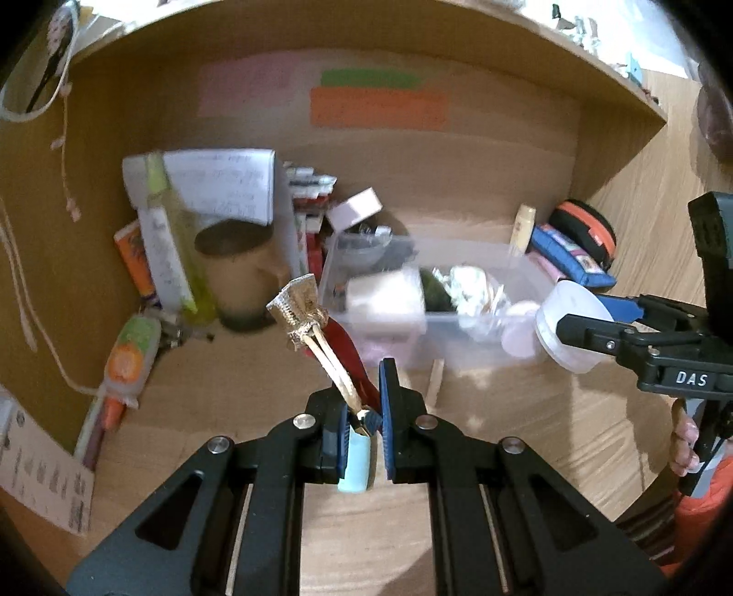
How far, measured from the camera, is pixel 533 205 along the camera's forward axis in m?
0.477

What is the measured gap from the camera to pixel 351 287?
0.252m

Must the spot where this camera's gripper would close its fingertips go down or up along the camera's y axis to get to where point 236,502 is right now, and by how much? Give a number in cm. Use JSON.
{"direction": "down", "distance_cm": 1.8}

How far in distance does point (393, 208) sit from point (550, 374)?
0.344m

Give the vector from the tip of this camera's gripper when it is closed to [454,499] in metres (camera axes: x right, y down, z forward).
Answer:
(0.018, 0.007, -0.085)

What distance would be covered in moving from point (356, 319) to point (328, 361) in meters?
0.133

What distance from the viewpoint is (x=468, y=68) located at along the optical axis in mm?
318

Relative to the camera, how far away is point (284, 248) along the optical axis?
0.343 m

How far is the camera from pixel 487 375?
0.266m

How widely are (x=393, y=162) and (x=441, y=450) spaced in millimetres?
427

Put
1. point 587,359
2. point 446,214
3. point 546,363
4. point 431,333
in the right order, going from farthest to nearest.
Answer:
point 446,214, point 546,363, point 431,333, point 587,359

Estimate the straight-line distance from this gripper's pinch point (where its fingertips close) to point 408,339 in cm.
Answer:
11.8

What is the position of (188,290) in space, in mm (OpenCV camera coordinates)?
(-210, -8, 283)

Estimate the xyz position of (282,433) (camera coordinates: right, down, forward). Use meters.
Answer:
(-0.023, 0.038, 0.069)

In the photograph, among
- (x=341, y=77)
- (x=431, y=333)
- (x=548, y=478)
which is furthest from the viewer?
(x=341, y=77)

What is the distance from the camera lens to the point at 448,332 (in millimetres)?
237

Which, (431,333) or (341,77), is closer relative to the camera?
(431,333)

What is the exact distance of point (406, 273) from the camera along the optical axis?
0.808 feet

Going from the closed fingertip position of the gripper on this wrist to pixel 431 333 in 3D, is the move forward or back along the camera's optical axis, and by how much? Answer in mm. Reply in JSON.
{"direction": "forward", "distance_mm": 107}

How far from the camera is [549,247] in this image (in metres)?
0.421

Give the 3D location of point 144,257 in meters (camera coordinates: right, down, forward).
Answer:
(-0.290, -0.051, 0.281)

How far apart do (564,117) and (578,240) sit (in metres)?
0.254

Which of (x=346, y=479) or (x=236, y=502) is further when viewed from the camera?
(x=346, y=479)

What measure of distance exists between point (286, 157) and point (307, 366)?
0.304m

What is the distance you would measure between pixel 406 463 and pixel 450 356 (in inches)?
8.29

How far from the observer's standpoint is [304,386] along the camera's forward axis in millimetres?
255

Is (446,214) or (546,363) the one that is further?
(446,214)
